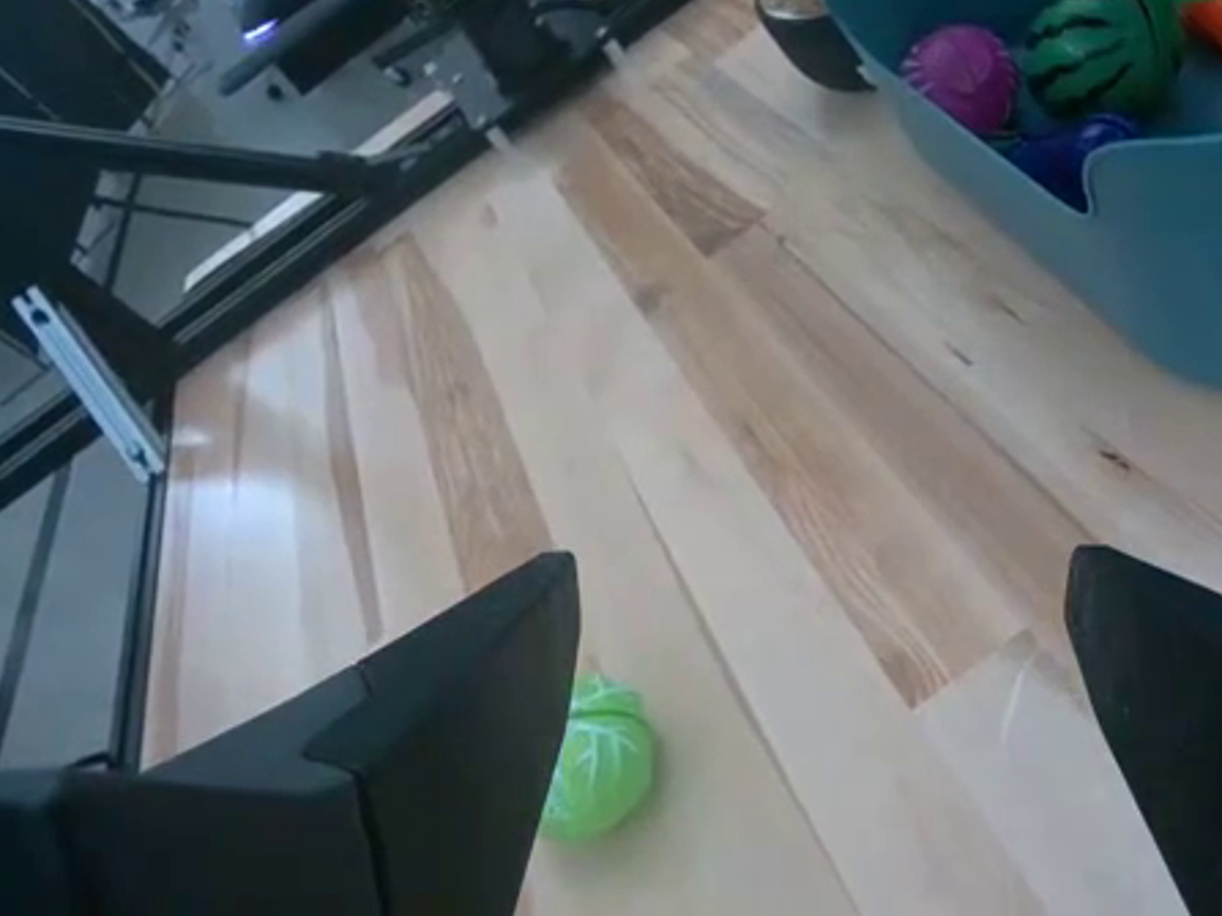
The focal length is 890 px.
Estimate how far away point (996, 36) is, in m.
0.413
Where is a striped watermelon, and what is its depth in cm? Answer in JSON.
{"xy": [1105, 36], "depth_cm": 34.1}
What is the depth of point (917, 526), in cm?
30.8
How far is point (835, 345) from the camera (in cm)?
37.7
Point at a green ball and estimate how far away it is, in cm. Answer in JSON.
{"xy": [602, 780], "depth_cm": 26.6}
